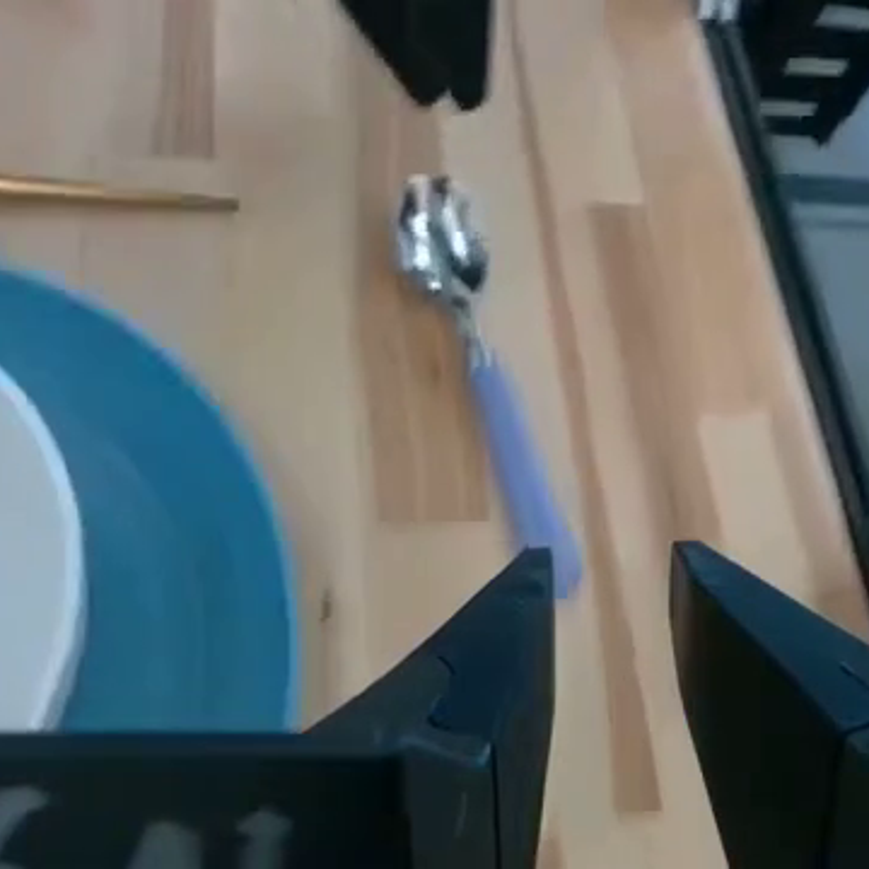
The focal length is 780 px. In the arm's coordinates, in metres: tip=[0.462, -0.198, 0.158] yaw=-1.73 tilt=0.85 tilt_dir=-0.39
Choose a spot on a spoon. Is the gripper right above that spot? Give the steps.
Spoon: at (481, 387)
Spot straight below the gripper: (445, 723)
Gap right in the picture ≈ 0.005 m
Gap up in the picture ≈ 0.114 m
Picture right, in the arm's axes = (cos(yaw), sin(yaw)) = (cos(-1.73), sin(-1.73)) = (-0.159, -0.987)
Picture up, in the arm's axes = (-sin(yaw), cos(yaw)) = (0.987, -0.159)
Move = gap right * picture right + gap up * picture up = 0.005 * (-0.159, -0.987) + 0.114 * (0.987, -0.159) = (0.112, -0.023) m
Target = tip + move = (0.462, -0.198) + (0.112, -0.023) = (0.574, -0.221) m
Distance to move = sqrt(0.112^2 + (-0.023)^2) = 0.114 m
Lined up (within 0.02 m)? 0.114 >= 0.02, so no
